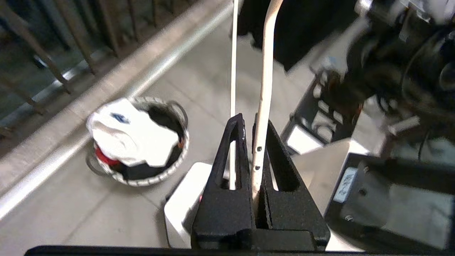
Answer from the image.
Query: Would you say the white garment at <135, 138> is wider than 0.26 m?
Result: no
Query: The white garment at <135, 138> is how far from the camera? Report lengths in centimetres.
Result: 83.2 cm
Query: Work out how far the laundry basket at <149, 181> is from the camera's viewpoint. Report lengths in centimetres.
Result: 89.9 cm
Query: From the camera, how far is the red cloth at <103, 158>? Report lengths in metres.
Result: 0.872 m
